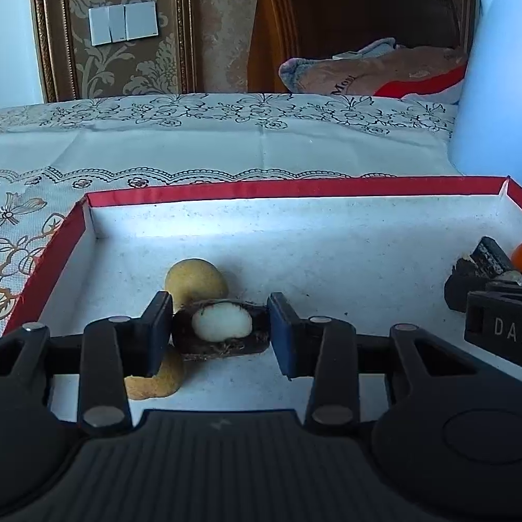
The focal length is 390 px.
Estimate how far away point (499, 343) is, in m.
0.111
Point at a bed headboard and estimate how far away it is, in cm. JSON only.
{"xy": [323, 3], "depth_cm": 113.9}
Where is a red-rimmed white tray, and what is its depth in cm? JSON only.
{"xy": [366, 252], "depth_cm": 22.9}
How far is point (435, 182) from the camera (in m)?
0.247
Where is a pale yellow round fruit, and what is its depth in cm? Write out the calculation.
Position in the image: (192, 280)
Edges: (165, 289), (221, 273)
Size in pixels = sqrt((221 - 165)**2 + (289 - 273)**2) = 58 px
Physical size ~ 2.8 cm
Distance = focal length * physical size / size in pixels = 390 * 2.8 / 58 = 18.8 cm
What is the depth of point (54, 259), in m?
0.195
